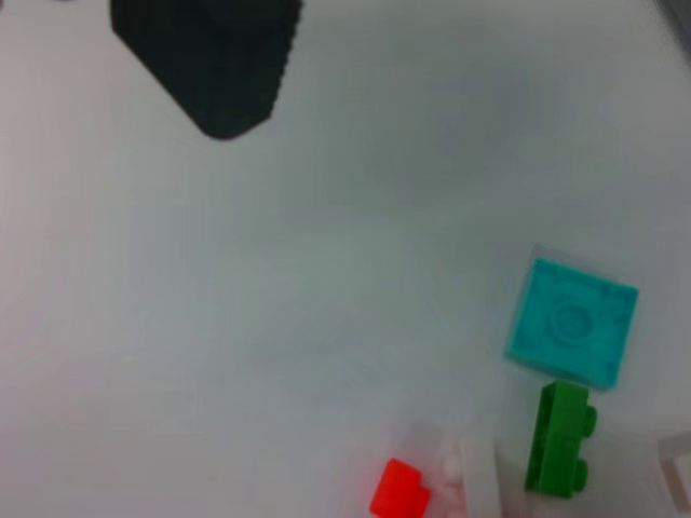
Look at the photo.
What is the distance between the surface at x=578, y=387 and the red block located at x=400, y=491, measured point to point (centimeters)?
My estimate is 5.8 centimetres.
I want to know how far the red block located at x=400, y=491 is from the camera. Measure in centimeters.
The depth is 18.0 centimetres.
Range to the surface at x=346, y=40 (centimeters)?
Roughly 24.4 centimetres from the viewpoint.
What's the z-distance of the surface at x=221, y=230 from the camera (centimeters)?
Estimated at 22.0 centimetres.
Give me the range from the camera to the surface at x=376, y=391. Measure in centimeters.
Maybe 20.1 centimetres.
